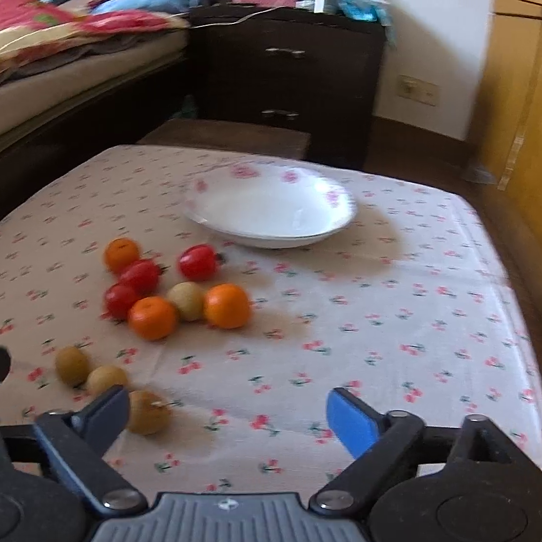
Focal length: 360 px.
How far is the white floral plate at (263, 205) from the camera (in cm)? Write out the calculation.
Physical size: about 17.8 cm
Opposite edges: (183, 194), (354, 217)
Apparent size = sqrt((354 - 183)^2 + (217 - 194)^2) = 173 px
Depth = focal length * physical size / apparent size = 360 * 17.8 / 173 = 37.0 cm
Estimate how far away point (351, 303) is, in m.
0.30
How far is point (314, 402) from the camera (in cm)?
23.0
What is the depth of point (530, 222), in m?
0.70
